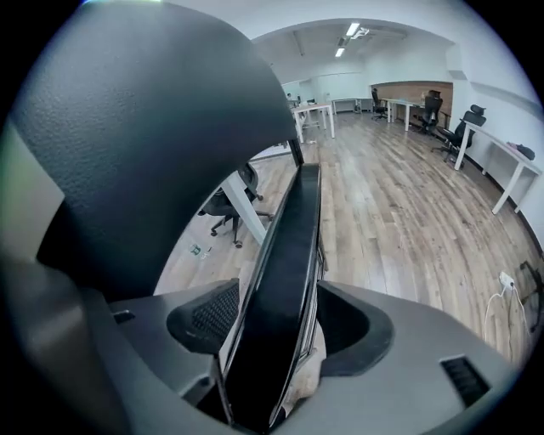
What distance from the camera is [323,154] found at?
196.9 cm

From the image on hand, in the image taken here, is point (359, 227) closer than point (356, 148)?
Yes

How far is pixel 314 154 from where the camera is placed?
2.105m

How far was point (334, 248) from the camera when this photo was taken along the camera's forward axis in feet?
2.798

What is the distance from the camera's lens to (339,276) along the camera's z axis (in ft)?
2.340

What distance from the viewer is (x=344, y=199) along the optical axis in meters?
1.124

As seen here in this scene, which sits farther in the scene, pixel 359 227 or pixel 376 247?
pixel 359 227

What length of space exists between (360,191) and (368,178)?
0.251 metres

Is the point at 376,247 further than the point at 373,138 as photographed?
No

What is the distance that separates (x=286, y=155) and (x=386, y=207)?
2.146 meters

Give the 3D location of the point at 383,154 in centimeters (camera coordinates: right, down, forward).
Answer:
(151.4, -87.8, 136.3)

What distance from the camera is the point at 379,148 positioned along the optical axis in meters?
1.501

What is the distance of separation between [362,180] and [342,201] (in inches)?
15.83

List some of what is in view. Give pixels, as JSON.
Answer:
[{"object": "chair", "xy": [290, 246]}]

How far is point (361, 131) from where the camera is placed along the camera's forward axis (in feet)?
7.213

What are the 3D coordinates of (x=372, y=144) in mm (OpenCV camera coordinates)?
(1601, -1188, 1640)

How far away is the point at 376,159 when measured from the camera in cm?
135.1

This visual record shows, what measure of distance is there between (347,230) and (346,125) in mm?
3583
